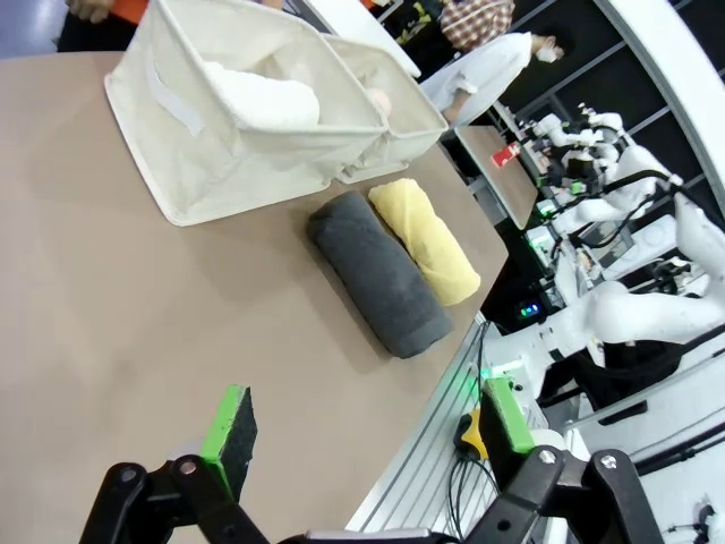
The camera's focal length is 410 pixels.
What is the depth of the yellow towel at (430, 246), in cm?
63.7
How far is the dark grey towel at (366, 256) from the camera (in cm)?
47.8
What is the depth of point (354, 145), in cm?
48.6
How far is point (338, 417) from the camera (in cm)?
40.4
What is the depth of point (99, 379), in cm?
25.3
